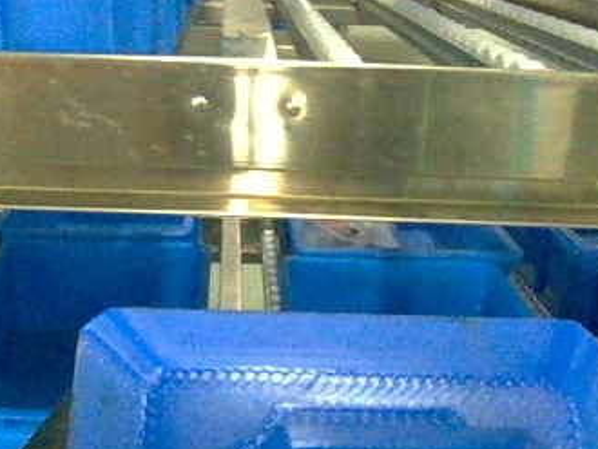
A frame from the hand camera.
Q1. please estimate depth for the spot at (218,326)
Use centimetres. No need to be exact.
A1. 7

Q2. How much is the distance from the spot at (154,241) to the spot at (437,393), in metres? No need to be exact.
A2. 1.05

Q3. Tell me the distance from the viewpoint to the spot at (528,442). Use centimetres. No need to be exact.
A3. 6

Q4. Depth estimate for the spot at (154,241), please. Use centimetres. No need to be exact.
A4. 109

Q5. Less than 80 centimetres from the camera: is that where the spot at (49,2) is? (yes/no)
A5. Yes

